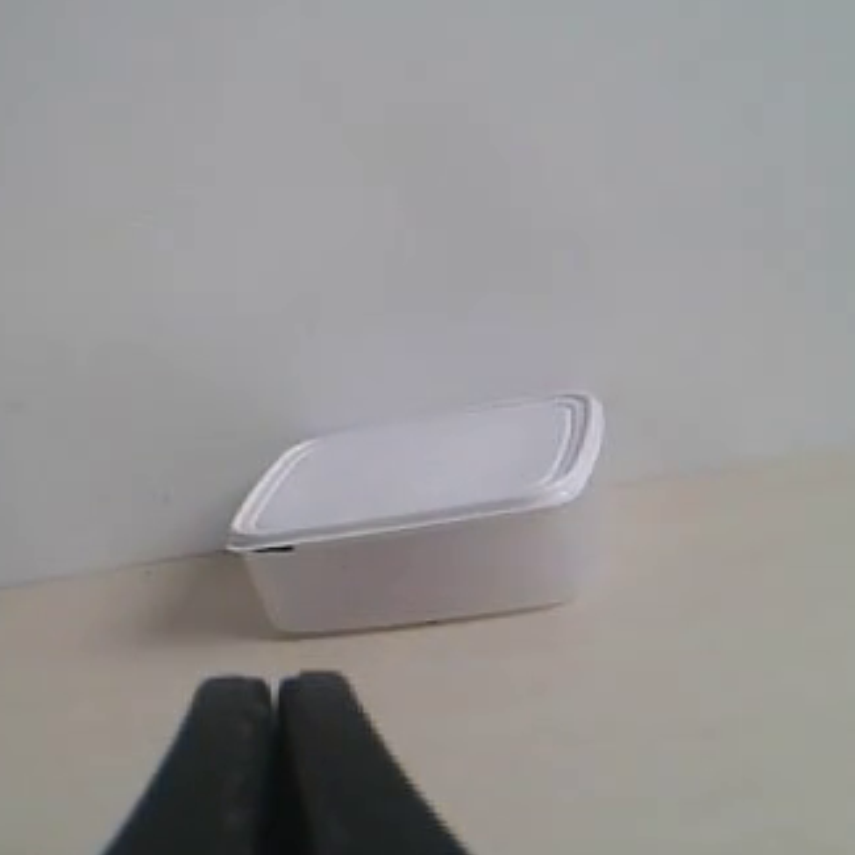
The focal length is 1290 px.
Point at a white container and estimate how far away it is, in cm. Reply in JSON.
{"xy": [453, 514], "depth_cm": 61.1}
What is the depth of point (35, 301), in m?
0.772
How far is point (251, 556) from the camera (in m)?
0.661
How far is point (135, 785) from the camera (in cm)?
58.9
